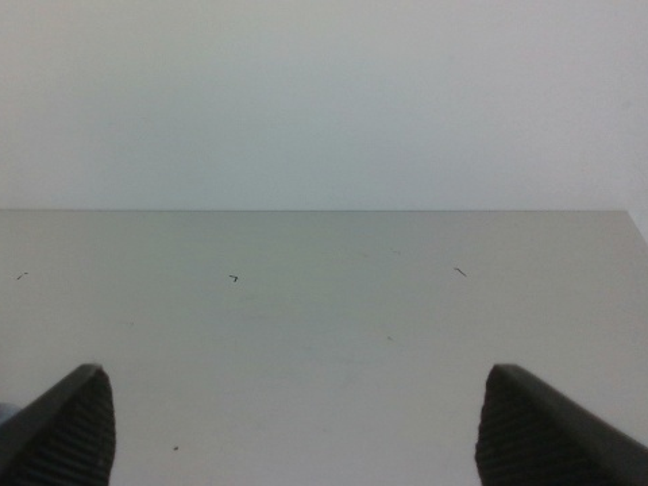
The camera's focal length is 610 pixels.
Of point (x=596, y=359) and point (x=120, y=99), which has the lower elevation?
point (x=596, y=359)
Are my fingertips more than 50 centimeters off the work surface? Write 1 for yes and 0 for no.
0
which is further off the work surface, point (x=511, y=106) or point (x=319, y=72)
point (x=319, y=72)
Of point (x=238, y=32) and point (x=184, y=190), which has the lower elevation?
point (x=184, y=190)
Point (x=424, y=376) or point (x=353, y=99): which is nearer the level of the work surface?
point (x=424, y=376)
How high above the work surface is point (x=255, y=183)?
around 3.5 centimeters
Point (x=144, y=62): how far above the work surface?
around 17.4 centimeters
